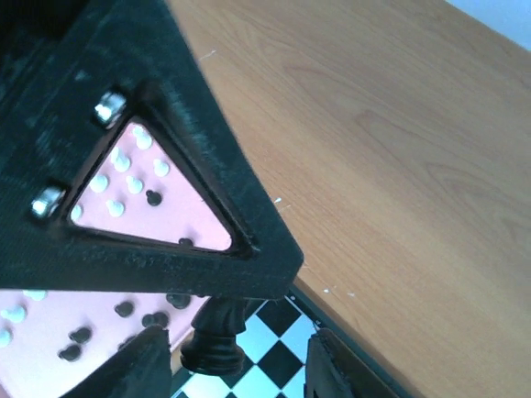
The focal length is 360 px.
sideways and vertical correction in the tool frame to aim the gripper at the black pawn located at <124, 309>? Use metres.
0.117 metres to the left and 0.162 metres down.

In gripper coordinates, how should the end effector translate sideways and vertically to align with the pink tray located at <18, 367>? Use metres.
0.222 metres to the left and 0.213 metres down.

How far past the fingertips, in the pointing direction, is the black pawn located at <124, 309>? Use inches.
8.2 inches.

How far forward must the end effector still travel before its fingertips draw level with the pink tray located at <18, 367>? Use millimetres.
179 millimetres.

